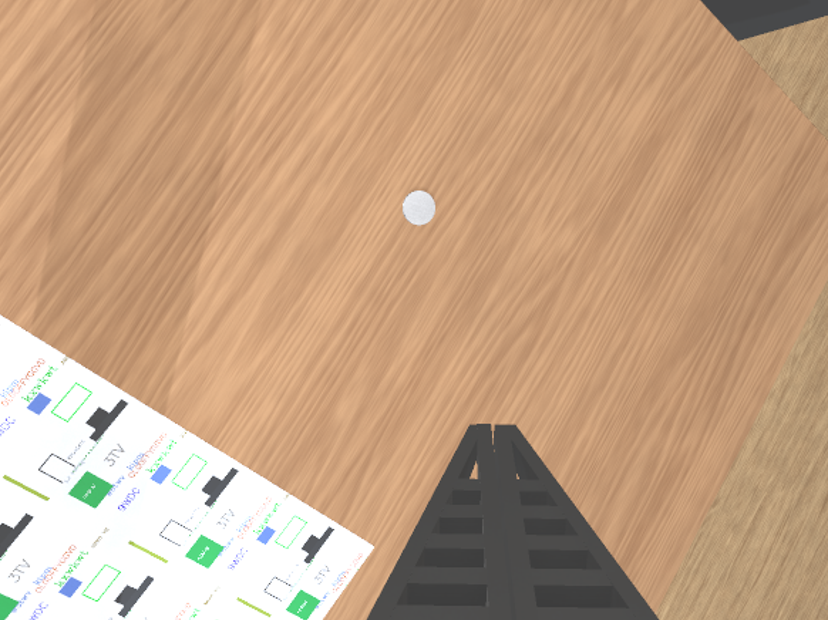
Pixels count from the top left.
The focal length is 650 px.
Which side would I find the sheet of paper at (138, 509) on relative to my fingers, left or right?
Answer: left
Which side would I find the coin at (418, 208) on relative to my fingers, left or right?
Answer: left
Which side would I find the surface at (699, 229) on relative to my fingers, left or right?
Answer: right
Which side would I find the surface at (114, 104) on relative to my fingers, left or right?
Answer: left
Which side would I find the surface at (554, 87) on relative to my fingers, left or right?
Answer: right
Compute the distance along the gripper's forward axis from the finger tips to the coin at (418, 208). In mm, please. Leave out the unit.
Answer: 274
